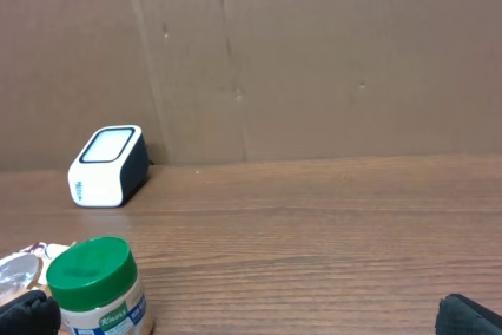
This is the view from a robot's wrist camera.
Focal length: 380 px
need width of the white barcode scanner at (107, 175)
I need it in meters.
0.115
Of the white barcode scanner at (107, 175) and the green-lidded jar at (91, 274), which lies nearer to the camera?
green-lidded jar
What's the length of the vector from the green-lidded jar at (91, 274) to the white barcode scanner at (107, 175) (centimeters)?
28.9
